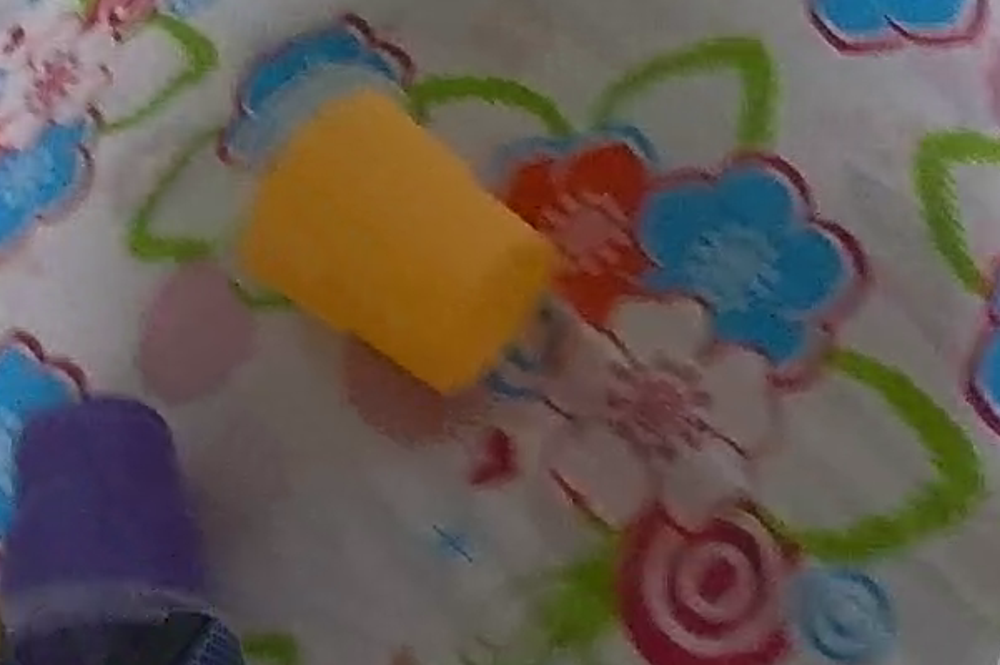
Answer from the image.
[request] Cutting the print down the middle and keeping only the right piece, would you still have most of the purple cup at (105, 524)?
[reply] no
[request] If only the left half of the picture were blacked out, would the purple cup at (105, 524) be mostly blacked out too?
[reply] yes
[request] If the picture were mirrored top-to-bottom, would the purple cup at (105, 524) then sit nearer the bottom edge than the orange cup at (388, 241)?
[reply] no
